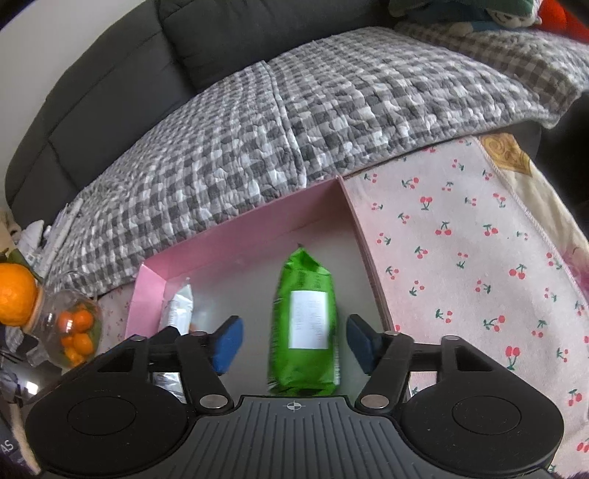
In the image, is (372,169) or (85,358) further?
(85,358)

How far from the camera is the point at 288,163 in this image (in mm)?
272

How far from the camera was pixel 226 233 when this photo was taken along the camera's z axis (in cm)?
27.3

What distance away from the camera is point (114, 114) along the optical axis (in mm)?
611

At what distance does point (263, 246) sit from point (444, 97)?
262 mm

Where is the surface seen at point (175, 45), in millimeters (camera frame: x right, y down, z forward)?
(-330, -574, 536)

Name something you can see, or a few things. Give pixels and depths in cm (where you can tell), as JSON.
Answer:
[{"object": "large orange", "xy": [17, 295]}, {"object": "green snack packet", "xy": [304, 324]}, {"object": "white packet", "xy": [180, 310], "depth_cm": 24.9}]

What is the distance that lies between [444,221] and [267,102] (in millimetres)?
269

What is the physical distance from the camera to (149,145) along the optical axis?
53.8 centimetres

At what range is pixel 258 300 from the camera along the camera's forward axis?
25.2 cm

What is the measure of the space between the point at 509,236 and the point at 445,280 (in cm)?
7.3

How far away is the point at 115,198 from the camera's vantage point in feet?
1.34

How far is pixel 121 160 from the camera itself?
0.65 meters

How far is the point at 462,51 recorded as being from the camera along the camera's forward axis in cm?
32.2

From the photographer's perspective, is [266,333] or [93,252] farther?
[93,252]

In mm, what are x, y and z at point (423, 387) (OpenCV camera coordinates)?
(81, 84, 145)

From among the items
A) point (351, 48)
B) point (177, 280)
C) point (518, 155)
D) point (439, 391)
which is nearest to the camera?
point (439, 391)

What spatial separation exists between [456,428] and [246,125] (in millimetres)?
348
